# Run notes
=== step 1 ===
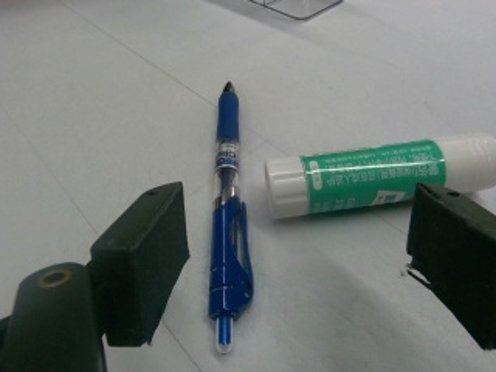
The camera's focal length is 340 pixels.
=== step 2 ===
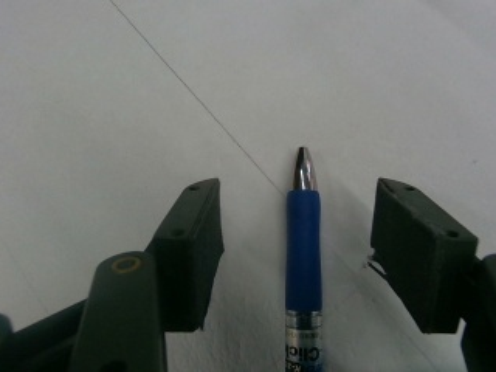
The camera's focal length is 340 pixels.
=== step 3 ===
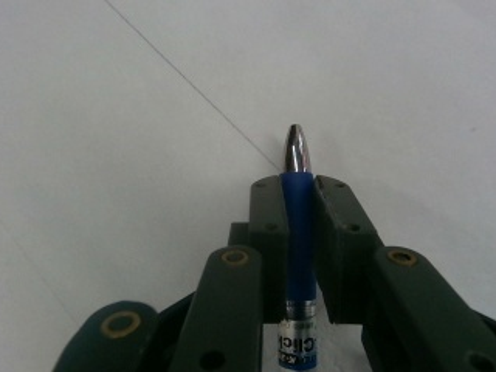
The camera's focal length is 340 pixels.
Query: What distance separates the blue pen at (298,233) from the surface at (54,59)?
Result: About 0.132 m, straight-line.
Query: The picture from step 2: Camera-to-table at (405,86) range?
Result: Maybe 0.123 m.
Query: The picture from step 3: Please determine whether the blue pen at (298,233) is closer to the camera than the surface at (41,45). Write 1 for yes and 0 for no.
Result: 1
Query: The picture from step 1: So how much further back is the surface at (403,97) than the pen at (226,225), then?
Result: That's about 0.060 m.
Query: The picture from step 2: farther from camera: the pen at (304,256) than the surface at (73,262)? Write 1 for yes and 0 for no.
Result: 0
